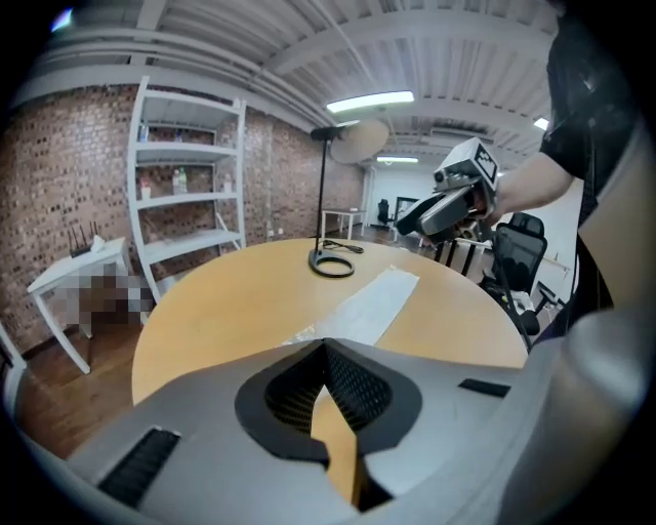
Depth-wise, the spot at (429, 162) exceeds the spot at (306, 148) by 1.31m.
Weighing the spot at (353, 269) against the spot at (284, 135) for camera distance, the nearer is the spot at (353, 269).
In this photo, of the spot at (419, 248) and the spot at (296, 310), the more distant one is the spot at (419, 248).
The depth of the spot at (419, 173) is 4.53m.
